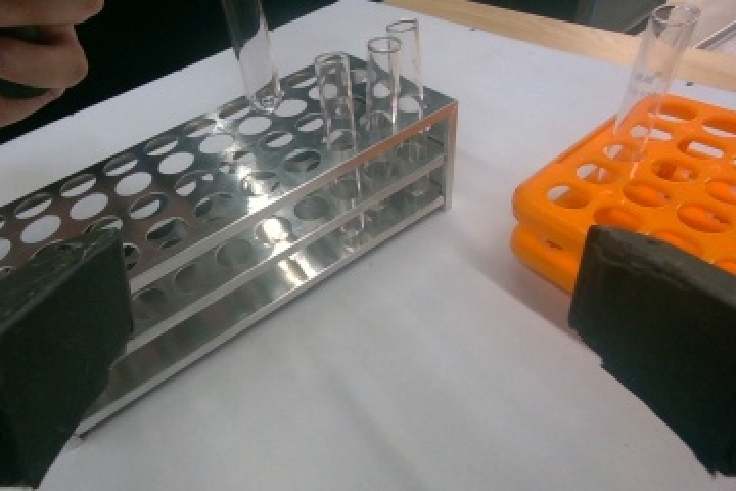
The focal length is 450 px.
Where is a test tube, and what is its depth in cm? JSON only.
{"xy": [671, 21], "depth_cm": 16.3}
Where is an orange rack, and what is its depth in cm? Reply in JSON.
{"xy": [675, 197], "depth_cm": 19.0}
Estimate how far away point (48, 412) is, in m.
0.062
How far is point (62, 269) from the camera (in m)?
0.068
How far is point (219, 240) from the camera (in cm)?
18.8
